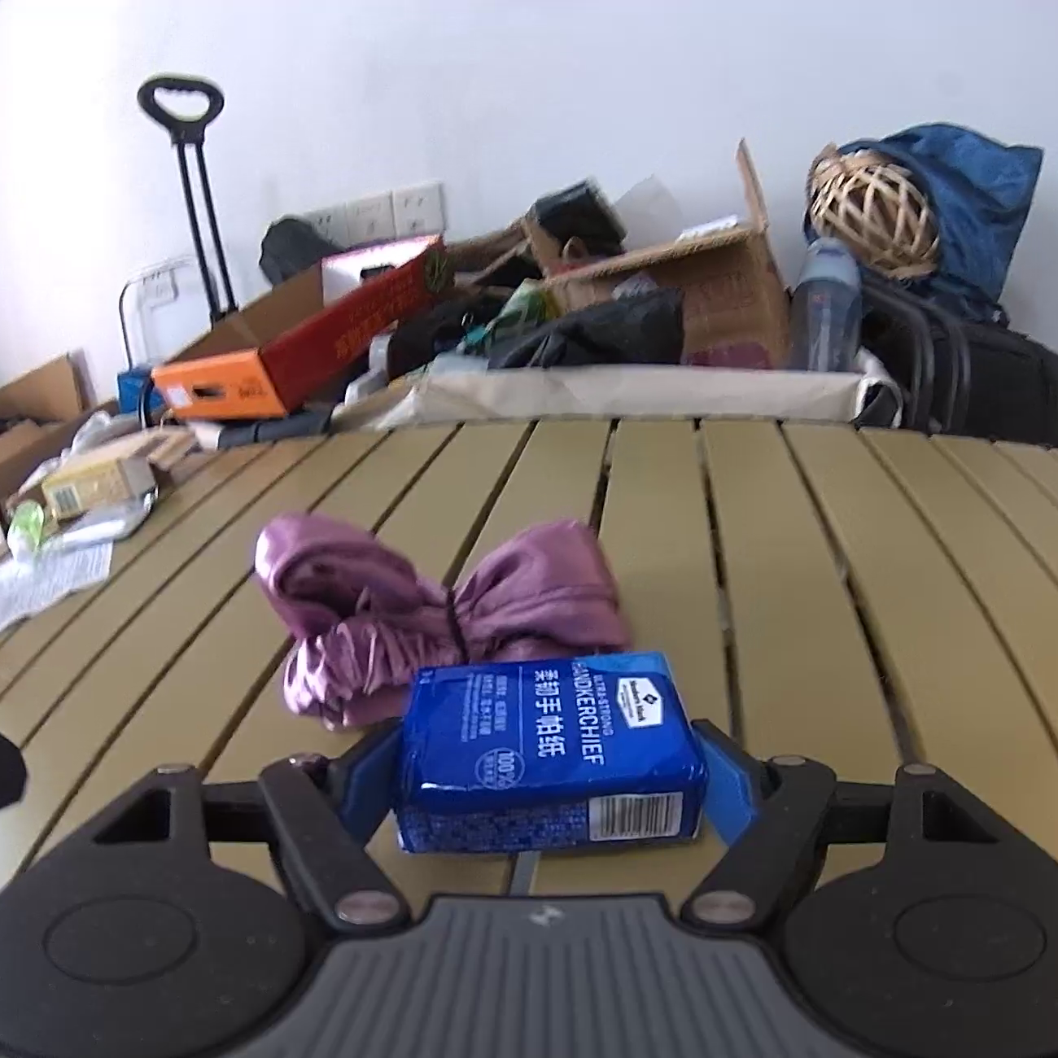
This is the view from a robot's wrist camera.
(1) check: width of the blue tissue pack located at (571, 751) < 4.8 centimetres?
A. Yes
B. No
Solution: B.
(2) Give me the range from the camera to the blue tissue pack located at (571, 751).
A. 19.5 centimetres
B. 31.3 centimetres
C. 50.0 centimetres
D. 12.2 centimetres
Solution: D.
